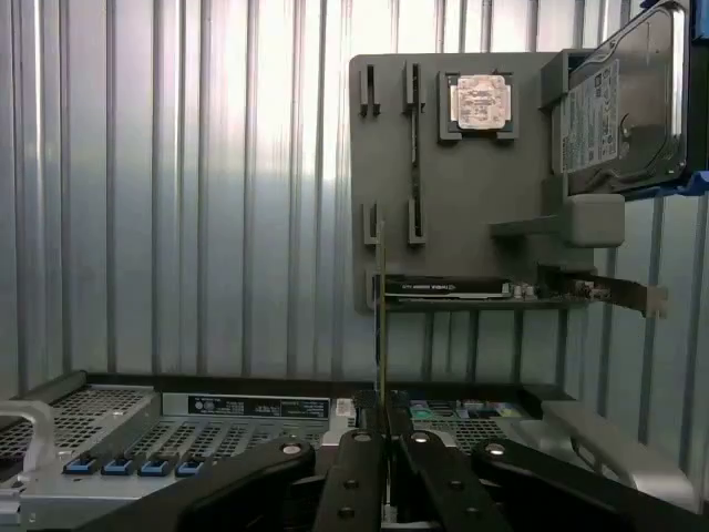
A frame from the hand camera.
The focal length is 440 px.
Assess if point [627, 72] is at a larger distance from the camera than point [575, 293]. (yes/no) Answer: no
Assess if point [582, 477] is at a larger distance from the camera than point [133, 51]. (yes/no) Answer: no
camera to point [331, 298] distance pls Answer: About 37.4 cm from the camera.
So how far away from us is point [297, 215] in this picture? Answer: Roughly 37.0 cm.
From this vantage point, how far off is point [689, 314]? Answer: That's 38.1 cm.
dist point [689, 314] to point [297, 215]? Answer: Best guess: 35.5 cm.
I'd like to know the distance between point [582, 477] and point [627, 72]. Answer: Looks like 26.1 cm.
